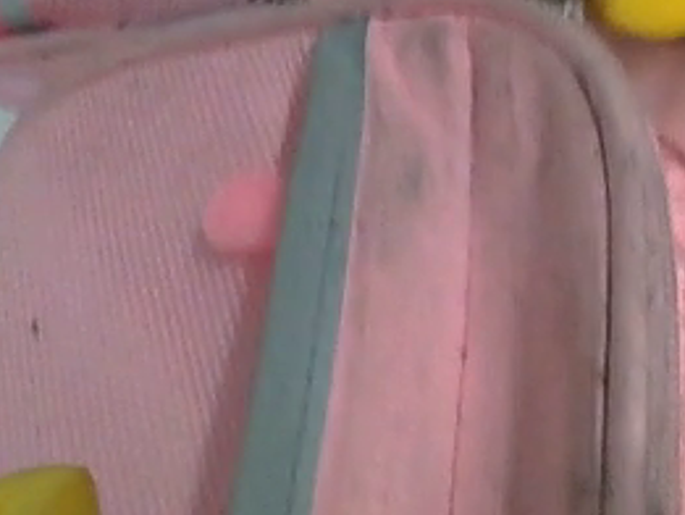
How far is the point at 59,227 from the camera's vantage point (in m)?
0.191

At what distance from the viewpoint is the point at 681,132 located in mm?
152

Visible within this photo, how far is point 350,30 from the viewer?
16.5cm

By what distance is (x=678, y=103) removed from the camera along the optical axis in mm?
155

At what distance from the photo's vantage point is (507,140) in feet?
0.466

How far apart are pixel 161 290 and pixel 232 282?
0.047 ft

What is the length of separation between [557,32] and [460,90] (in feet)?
0.053

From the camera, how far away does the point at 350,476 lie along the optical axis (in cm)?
13.4

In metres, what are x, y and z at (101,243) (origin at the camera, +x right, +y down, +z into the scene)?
(-0.042, -0.003, 0.184)

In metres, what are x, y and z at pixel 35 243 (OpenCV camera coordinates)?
(-0.056, -0.003, 0.193)

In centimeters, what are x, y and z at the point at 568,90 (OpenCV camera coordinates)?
(3.1, -2.3, 13.9)

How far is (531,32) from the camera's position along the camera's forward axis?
0.478 ft

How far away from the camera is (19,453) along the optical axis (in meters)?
0.171

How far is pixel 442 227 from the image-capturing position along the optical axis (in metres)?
0.142
